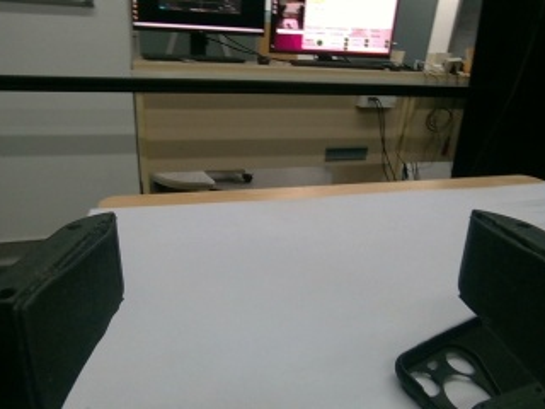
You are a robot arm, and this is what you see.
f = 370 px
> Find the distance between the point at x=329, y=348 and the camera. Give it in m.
0.26 m.
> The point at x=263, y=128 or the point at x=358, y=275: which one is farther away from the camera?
The point at x=263, y=128.
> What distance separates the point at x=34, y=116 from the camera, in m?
1.24 m.
